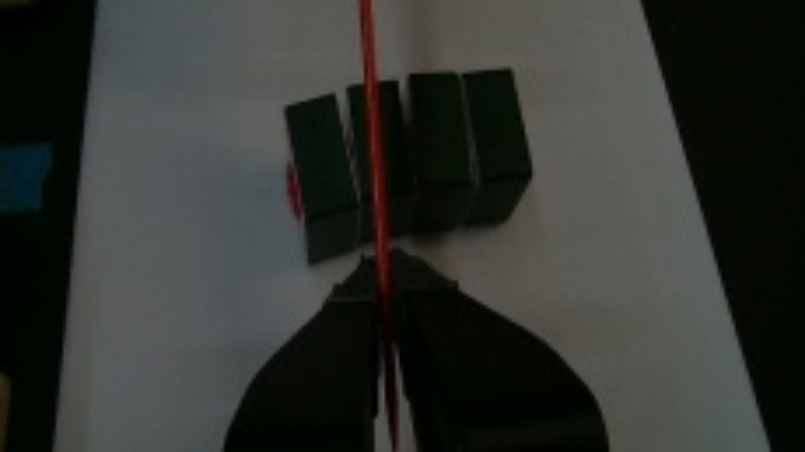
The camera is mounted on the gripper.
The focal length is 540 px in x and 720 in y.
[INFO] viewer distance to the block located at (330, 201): 184 millimetres.
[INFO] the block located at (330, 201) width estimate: 18 millimetres.
